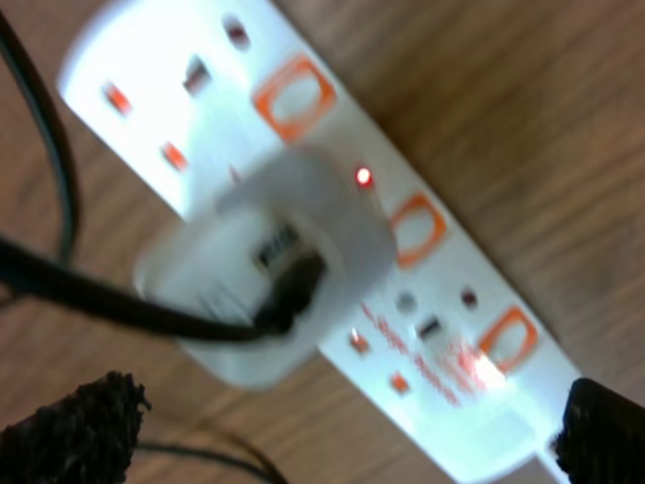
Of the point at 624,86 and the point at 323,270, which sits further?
the point at 624,86

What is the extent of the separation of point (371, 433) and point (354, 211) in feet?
0.427

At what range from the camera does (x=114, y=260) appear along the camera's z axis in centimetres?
17.7

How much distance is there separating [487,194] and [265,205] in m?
0.090

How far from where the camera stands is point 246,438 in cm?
20.1

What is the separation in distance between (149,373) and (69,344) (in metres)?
0.035

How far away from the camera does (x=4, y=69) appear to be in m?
0.156

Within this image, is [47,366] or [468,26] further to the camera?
[47,366]

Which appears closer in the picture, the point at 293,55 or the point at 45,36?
the point at 293,55

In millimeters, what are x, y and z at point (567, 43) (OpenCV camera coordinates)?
(80, -65, 135)

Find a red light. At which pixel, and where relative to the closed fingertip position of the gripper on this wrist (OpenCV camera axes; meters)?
(363, 175), offset (0.005, -0.055, 0.038)

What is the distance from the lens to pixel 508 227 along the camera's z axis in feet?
0.517

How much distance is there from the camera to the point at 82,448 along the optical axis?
8.0 centimetres

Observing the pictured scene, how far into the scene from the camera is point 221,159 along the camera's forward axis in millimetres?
133

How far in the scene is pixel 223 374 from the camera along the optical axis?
4.95 inches

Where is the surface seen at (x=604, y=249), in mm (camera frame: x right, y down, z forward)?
(107, 3, 157)

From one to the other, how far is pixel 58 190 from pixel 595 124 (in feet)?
0.639

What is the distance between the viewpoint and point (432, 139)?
15.0 centimetres
